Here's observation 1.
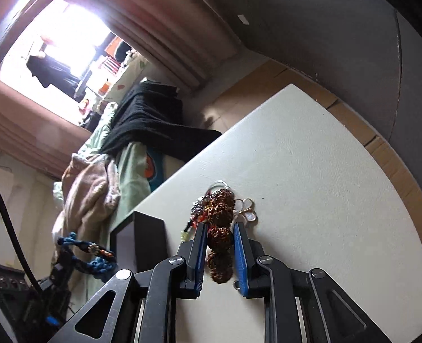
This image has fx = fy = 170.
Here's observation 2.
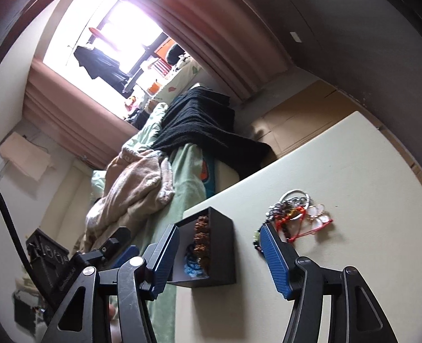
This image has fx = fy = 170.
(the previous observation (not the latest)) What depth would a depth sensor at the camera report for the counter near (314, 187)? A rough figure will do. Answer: 15 cm
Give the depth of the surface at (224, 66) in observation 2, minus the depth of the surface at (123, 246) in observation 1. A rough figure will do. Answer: 94 cm
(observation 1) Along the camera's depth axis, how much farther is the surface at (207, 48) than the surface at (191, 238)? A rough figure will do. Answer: 94 cm
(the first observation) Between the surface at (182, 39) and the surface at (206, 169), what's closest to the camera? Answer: The surface at (206, 169)
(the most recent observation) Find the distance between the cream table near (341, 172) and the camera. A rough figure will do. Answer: 19 cm
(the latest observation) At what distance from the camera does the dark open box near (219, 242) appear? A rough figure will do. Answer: 23 cm
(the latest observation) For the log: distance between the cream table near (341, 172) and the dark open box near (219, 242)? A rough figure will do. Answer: 20 cm
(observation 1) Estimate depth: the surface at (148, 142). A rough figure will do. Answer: 67 cm
